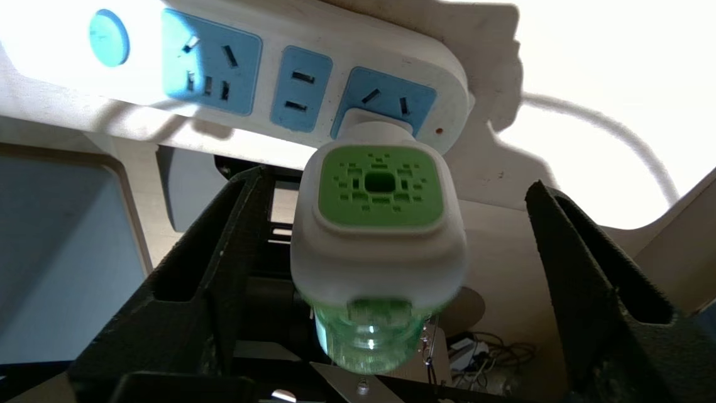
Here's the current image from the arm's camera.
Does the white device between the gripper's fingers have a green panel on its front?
Yes, it does.
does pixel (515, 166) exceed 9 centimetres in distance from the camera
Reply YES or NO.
YES
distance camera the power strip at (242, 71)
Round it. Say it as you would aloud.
Seventeen centimetres
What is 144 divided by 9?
16
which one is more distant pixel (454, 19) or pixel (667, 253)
Pixel (667, 253)
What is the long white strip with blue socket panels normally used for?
Supplying power to several plugs
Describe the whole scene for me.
A white power strip with blue socket panels lies near the top of the view, in front of a pale surface with bright light and shadows. A white device with a green panel and a clear green bottom sits at the strip, between two black gripper fingers. Some tangled cables can be seen in the background.
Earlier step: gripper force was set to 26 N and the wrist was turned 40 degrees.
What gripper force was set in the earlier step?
26 N
